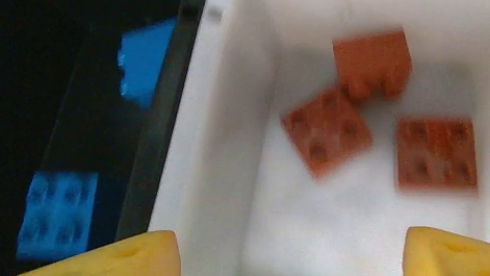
If the robot turned its wrist camera as little as possible so that the blue lego near (53,234) just slipped out of view, would it turn left or right? Answer: right
Would you be wrong to say the orange lego near (327,128) is in neither the centre nor the right of the picture? Answer: yes
